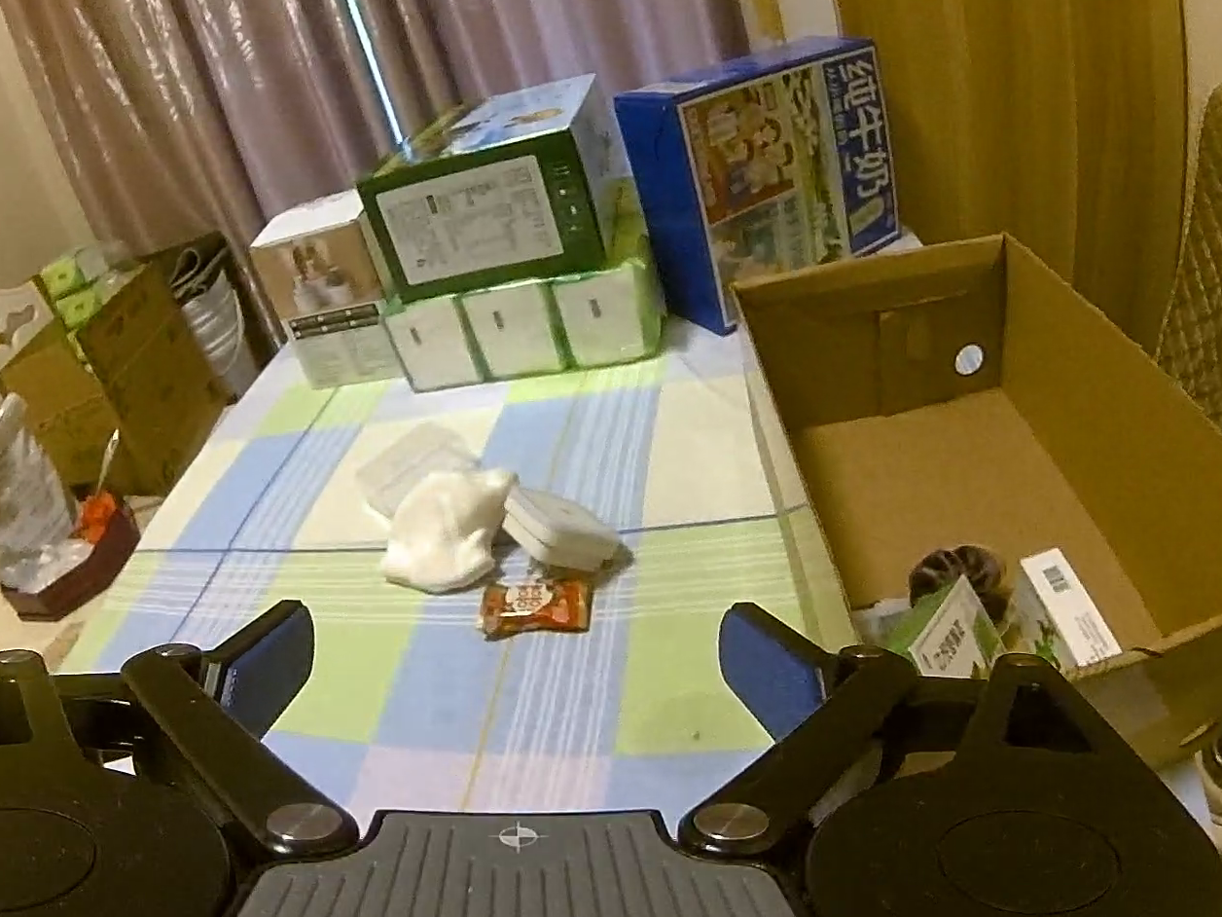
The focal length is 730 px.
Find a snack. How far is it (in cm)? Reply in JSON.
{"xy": [537, 605], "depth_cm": 44.7}
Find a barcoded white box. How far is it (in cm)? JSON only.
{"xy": [1056, 622], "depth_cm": 28.0}
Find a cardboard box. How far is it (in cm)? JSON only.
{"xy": [764, 156], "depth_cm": 59.6}
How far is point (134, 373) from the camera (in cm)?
133.0
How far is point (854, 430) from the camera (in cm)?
49.8
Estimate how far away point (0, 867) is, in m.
0.042
